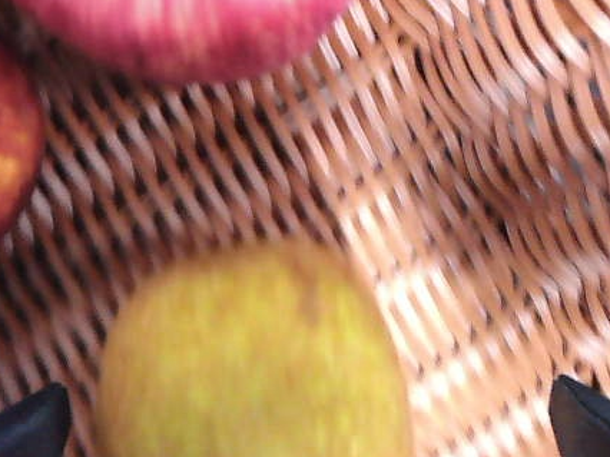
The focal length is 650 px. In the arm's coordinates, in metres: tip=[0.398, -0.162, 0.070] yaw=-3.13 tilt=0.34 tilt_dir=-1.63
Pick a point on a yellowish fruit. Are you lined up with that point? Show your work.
Yellowish fruit: pixel (255, 414)
Going straight down, the gripper lands at: (318, 397)
Error right in the picture ~ -0.011 m
Error up in the picture ~ 0.000 m
Picture right, in the arm's axes = (cos(yaw), sin(yaw)) = (cos(-3.13), sin(-3.13)) = (-1.000, -0.012)
Picture up, in the arm's axes = (-sin(yaw), cos(yaw)) = (0.012, -1.000)
Move = error right * picture right + error up * picture up = -0.011 * (-1.000, -0.012) + 0.000 * (0.012, -1.000) = (0.011, 0.000) m
Target = tip + move = (0.398, -0.162) + (0.011, 0.000) = (0.409, -0.162) m
Length of the move = sqrt(0.011**2 + 0.000**2) = 0.011 m
Lined up (within 0.02 m)? 0.011 < 0.02, so yes
